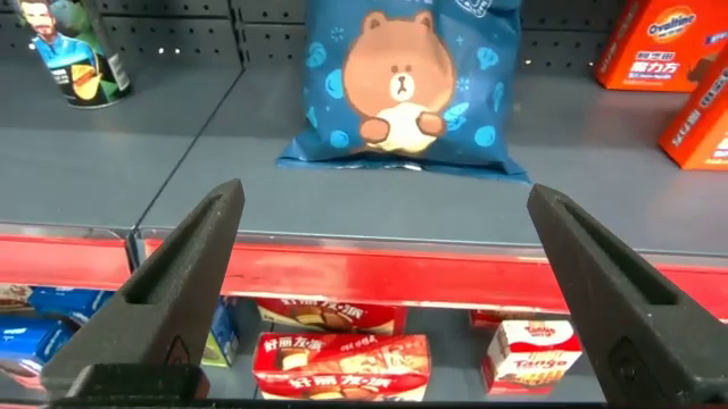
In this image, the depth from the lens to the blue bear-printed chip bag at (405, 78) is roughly 27.2 cm.
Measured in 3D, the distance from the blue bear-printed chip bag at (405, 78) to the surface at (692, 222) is 24.3 cm.
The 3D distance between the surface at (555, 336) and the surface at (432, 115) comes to 40.9 cm.
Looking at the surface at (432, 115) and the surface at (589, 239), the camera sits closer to the surface at (589, 239).
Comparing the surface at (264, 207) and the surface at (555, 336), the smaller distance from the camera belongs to the surface at (264, 207).
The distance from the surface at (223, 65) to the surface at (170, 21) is 7.8 cm.
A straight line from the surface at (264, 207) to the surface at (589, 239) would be 23.3 cm long.
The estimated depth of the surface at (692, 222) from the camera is 27.8 cm.
